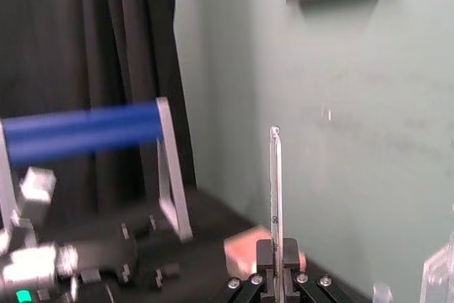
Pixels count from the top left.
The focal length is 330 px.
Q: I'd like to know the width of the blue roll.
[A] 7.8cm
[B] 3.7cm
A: A
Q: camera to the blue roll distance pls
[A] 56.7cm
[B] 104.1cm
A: A
